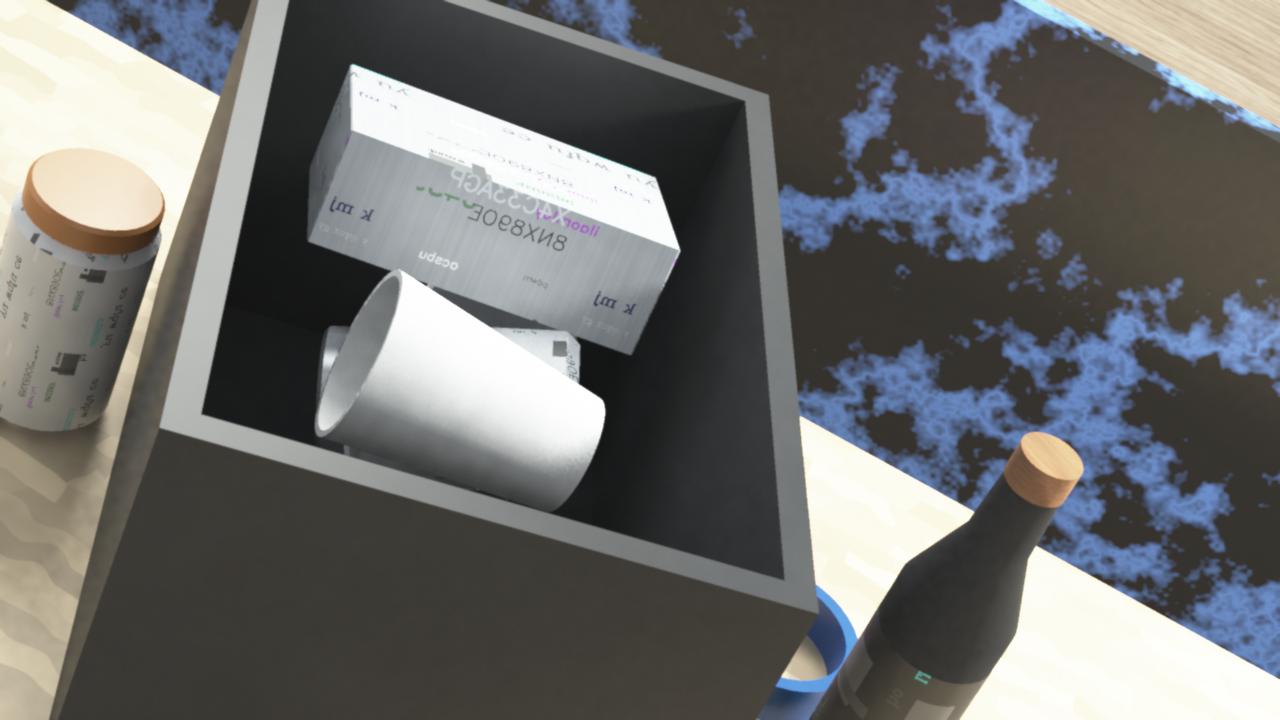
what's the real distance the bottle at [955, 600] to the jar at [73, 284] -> ~16.8 in.
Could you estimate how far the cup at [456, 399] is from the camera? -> ~39.4 in.
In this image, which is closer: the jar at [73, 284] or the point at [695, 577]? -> The point at [695, 577].
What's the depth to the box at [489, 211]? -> ~42.7 in.
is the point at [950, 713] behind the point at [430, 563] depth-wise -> Yep.
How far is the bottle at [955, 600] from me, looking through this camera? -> ~42.7 in.
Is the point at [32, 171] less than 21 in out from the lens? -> Nope.
